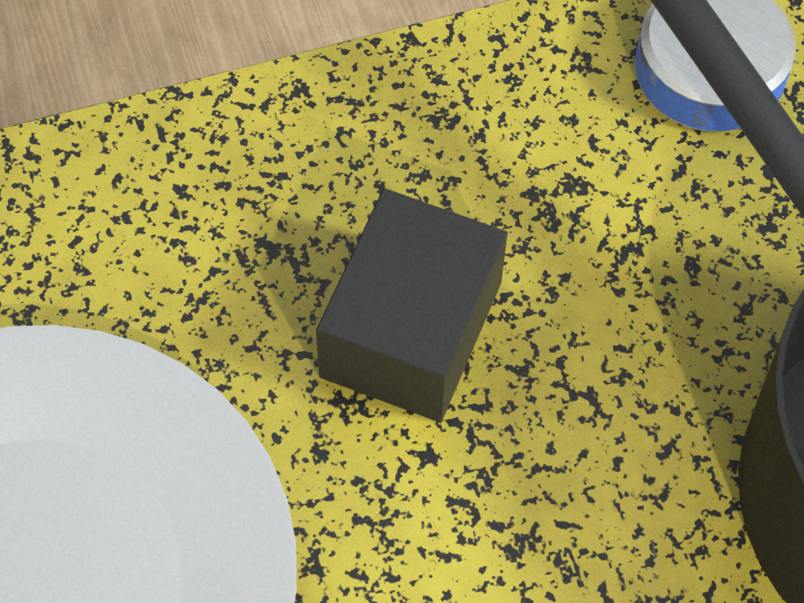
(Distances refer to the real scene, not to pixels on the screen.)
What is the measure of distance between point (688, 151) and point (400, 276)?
0.20m

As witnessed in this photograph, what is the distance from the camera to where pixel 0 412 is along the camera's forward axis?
3.056 feet

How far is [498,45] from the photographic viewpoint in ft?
3.44

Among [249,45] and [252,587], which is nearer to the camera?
[252,587]

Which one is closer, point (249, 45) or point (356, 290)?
point (356, 290)

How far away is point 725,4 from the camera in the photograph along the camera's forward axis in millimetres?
1019

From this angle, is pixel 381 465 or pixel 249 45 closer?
pixel 381 465

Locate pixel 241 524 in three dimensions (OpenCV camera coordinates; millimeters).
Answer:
(-78, 109, 900)

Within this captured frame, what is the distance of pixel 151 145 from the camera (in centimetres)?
101.4

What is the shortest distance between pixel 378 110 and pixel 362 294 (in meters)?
0.16

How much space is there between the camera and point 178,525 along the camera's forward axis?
90.9cm

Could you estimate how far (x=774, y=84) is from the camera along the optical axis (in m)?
1.00

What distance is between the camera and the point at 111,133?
1018mm

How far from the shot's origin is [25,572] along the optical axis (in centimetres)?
89.8

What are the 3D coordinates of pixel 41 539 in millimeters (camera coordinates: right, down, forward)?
(-177, 117, 906)

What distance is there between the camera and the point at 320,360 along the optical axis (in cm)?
93.1

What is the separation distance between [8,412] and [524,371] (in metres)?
0.26

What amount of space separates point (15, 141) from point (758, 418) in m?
0.43

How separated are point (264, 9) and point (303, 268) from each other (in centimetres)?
107.5

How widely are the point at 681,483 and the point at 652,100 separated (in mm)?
223

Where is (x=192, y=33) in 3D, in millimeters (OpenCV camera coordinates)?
(-226, -289, 1992)
